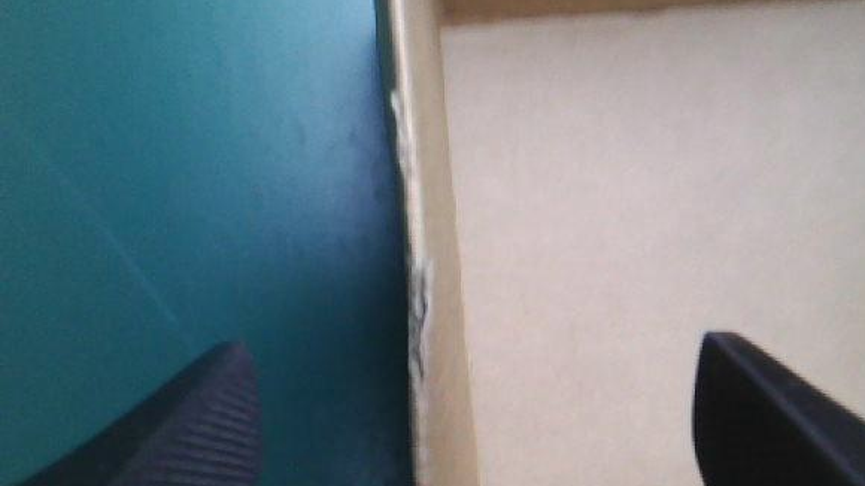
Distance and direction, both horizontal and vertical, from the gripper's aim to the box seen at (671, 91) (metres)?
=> right 0.074; up 0.012
